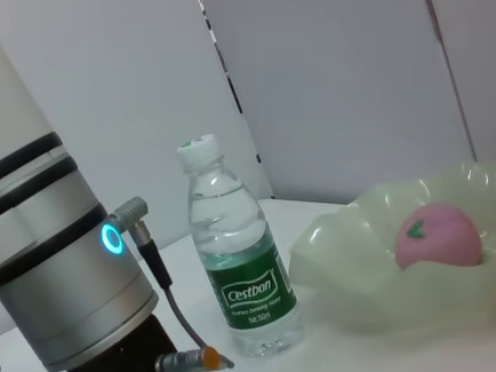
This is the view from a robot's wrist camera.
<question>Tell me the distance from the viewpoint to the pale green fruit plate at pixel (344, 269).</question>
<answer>Around 0.597 m.</answer>
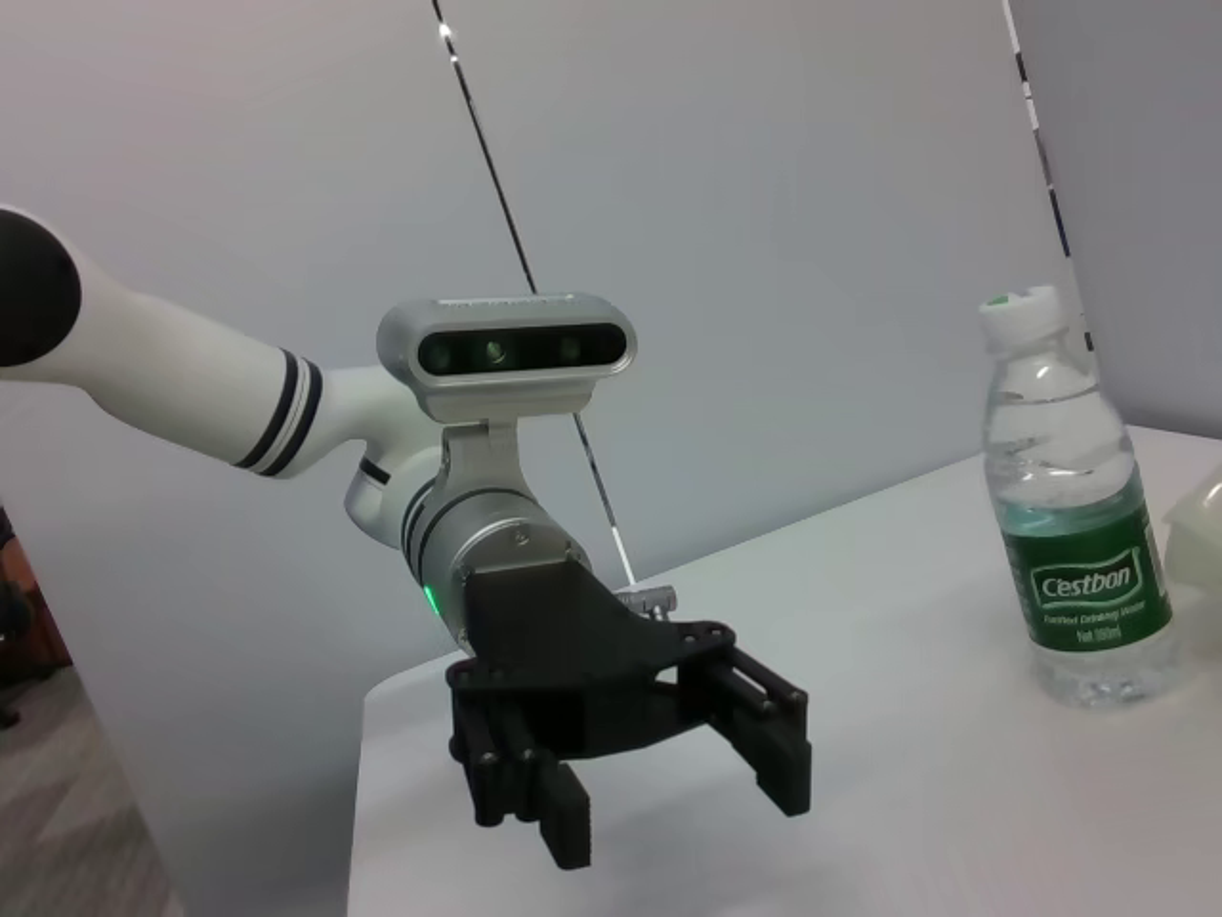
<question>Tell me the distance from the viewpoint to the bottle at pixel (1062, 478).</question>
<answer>Around 0.473 m.</answer>
